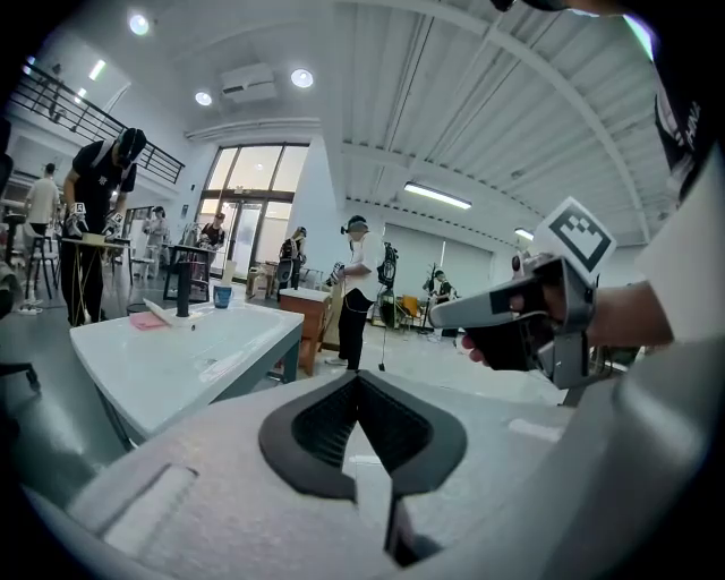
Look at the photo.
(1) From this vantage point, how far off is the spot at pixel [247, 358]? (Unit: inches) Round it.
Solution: 13in
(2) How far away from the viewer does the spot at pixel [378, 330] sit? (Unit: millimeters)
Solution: 3621mm
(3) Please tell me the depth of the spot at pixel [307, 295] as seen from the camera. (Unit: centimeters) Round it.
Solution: 157cm
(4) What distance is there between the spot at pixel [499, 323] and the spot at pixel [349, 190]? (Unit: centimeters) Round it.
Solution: 401cm
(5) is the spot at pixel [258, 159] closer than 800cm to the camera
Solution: yes
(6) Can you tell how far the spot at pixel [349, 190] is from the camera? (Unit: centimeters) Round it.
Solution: 348cm
